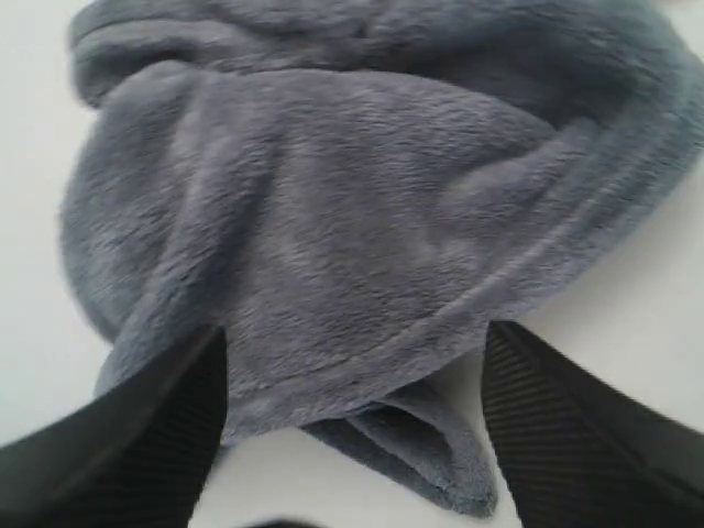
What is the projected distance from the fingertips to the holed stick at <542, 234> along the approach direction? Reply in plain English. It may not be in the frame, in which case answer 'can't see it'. can't see it
